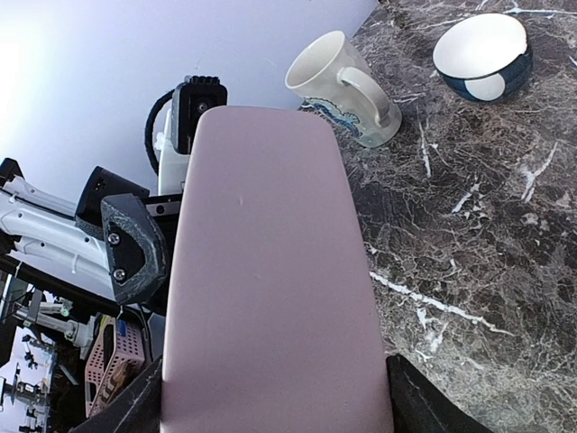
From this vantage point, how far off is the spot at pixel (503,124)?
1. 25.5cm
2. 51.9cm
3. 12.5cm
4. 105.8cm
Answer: 1.
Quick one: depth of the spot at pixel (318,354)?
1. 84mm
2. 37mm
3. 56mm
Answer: 1.
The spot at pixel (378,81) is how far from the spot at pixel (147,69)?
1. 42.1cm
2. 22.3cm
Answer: 1.
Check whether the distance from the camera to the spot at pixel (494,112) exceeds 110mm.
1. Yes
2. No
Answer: 1.
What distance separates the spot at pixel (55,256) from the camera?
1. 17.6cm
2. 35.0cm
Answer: 2.
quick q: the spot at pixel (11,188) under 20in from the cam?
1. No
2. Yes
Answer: 2.
